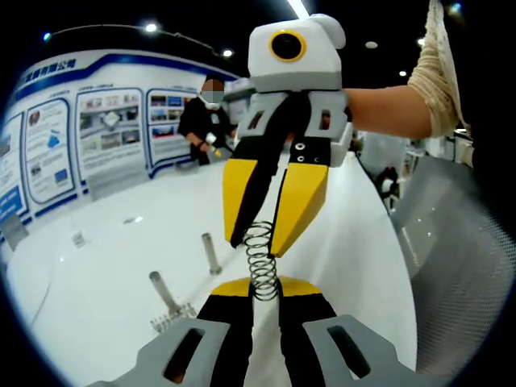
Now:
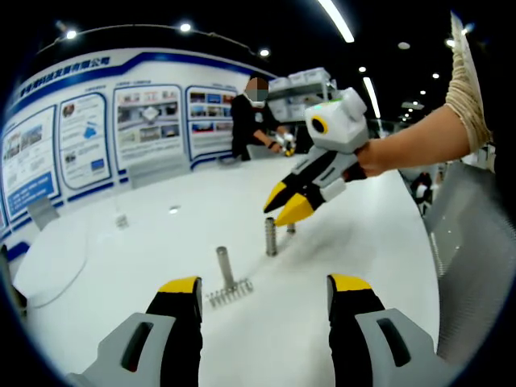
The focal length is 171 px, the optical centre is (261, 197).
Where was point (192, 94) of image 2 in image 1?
[153, 98]
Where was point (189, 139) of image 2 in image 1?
[150, 145]
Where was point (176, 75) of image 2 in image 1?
[138, 78]
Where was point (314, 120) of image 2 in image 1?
moved
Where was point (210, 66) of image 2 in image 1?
[173, 68]
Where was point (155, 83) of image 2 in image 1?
[116, 87]
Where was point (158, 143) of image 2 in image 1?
[119, 150]
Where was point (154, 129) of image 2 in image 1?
[115, 135]
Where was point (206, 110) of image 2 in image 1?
[167, 113]
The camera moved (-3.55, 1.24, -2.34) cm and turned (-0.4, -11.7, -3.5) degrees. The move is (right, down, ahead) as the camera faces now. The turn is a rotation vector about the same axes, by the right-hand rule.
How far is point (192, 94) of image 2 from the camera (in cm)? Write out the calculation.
Same point in image 1: (153, 98)
Lens distortion: too large to triangulate
Depth: about 193.8 cm
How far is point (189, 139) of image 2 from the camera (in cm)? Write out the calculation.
Same point in image 1: (150, 145)
Lens distortion: too large to triangulate
Depth: about 209.1 cm
